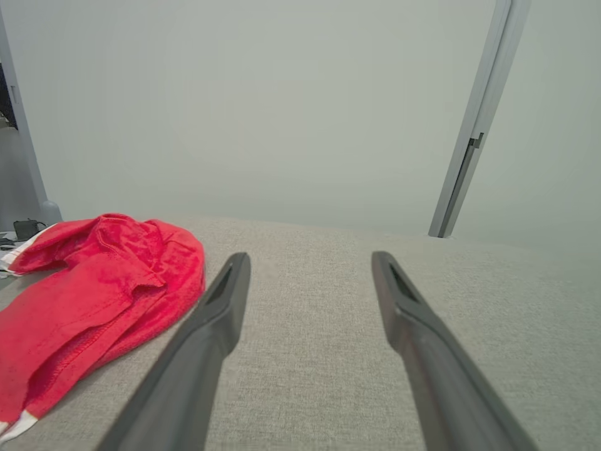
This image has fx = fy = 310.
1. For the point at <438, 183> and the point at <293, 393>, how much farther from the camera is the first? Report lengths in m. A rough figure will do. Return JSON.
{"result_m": 0.53}
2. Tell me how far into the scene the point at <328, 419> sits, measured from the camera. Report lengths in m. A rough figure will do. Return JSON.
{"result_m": 0.19}
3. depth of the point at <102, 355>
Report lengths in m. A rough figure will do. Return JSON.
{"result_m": 0.22}
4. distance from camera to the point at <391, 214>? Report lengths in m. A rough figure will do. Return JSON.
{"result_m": 0.77}
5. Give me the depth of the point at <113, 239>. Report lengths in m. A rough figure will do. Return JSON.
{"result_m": 0.31}
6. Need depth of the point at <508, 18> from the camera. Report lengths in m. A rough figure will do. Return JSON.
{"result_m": 0.60}
